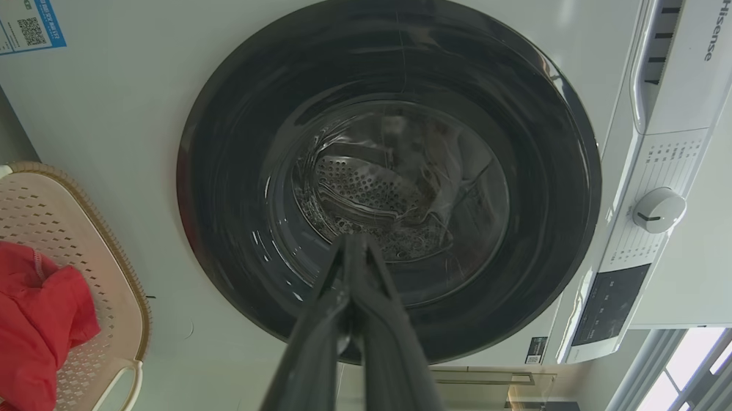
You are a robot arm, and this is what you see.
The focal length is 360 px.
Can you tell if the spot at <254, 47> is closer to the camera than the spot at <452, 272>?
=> Yep
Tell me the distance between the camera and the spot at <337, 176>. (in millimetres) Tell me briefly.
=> About 480 millimetres from the camera.
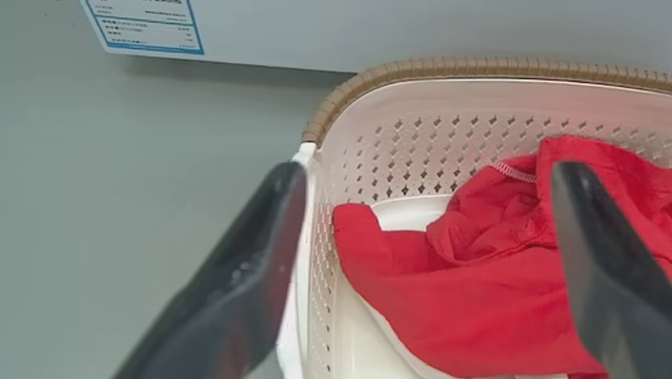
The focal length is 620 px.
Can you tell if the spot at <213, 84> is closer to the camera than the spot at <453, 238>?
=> Nope
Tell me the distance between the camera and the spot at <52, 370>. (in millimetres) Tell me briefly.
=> About 423 millimetres from the camera.
